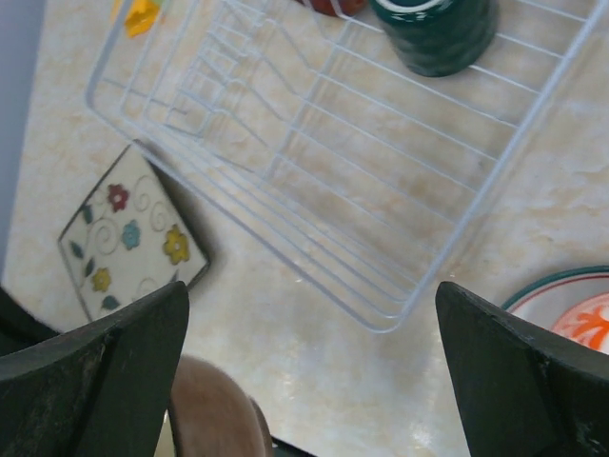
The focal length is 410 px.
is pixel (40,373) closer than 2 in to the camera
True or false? false
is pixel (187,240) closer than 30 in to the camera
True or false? true
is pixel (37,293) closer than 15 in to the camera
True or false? false
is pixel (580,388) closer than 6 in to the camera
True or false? true
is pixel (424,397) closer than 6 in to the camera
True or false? false
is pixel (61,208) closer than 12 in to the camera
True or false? false
